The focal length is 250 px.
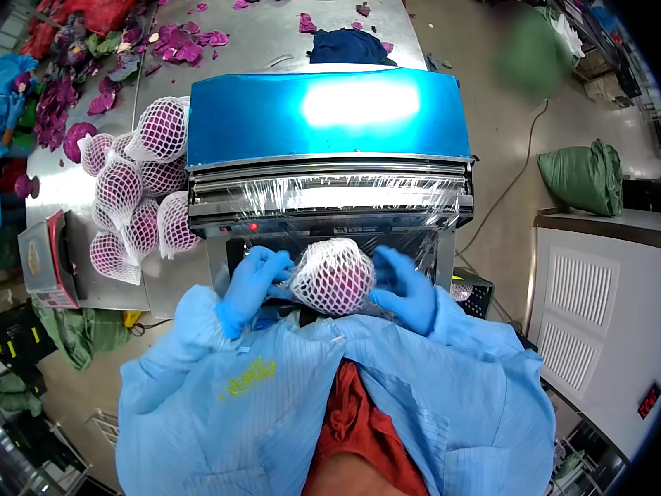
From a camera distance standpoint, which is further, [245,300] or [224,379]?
[245,300]

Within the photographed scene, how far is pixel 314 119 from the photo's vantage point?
0.359 meters

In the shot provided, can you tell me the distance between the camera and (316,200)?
0.373 m

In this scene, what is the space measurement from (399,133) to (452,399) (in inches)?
14.66

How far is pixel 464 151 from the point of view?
380mm

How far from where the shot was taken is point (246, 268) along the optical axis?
1.100ft

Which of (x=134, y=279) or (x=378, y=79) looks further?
(x=134, y=279)

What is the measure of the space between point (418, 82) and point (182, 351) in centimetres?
56.2

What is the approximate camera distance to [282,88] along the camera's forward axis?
350 mm

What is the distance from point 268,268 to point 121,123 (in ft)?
2.052

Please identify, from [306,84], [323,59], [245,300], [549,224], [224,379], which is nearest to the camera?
[224,379]

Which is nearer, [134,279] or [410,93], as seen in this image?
[410,93]

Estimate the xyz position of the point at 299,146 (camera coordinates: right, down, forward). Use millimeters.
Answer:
(-45, -155, 366)

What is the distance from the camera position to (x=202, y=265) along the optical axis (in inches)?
21.78

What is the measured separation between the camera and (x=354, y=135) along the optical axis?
371 mm

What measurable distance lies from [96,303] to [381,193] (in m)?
0.842

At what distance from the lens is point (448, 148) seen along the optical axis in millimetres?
377

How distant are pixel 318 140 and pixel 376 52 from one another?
0.342 meters

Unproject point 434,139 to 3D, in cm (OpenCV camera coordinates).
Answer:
(17.9, -18.1, 37.4)

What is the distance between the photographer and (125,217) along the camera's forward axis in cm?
39.1

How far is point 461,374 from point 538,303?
1.660 meters

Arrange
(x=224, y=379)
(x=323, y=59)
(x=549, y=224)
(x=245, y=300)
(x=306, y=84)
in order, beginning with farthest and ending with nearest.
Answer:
(x=549, y=224) > (x=323, y=59) > (x=306, y=84) > (x=245, y=300) > (x=224, y=379)

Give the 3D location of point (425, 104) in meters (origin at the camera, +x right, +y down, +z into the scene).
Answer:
(0.171, -0.245, 0.367)
